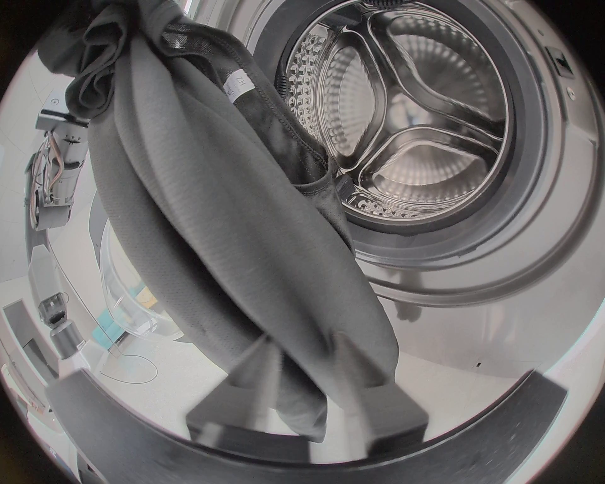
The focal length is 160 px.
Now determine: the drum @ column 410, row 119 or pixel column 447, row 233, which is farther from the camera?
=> Looks like the drum @ column 410, row 119.
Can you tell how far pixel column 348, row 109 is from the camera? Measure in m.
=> About 0.338 m.
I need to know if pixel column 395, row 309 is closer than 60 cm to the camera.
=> Yes.
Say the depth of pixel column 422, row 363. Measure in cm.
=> Approximately 26.1 cm.
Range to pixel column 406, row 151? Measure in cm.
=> 32.1 cm from the camera.
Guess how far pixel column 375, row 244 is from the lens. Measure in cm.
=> Approximately 20.3 cm.
